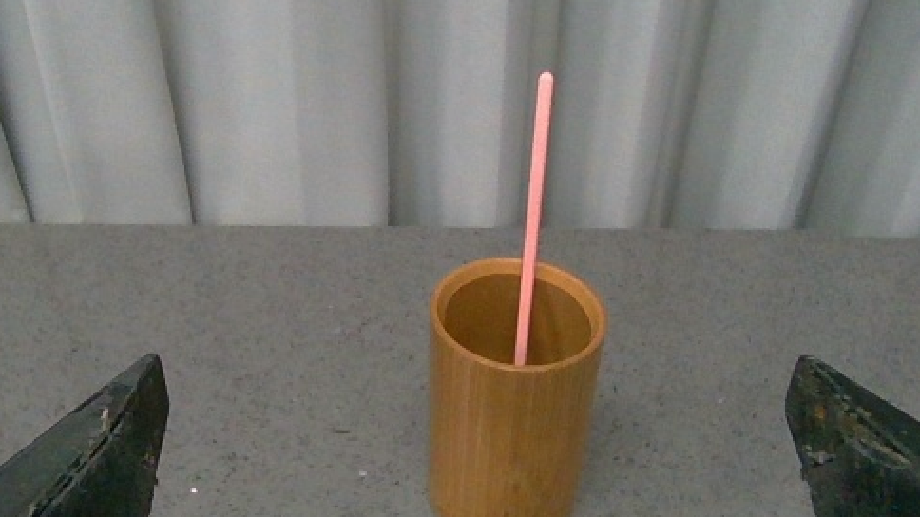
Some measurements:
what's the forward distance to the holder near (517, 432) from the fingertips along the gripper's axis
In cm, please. 16.8
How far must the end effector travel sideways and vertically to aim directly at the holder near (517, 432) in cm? 4.5 to the right / 18.9 down
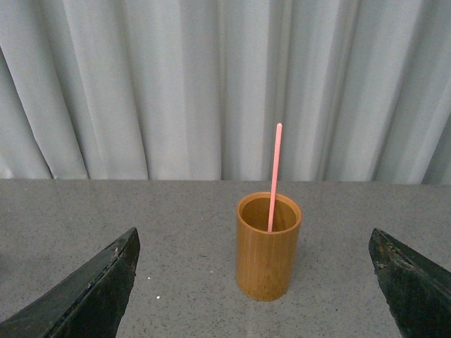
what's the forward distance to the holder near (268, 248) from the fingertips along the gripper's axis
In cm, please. 16.8
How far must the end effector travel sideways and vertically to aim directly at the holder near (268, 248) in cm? 4.2 to the right / 17.5 down
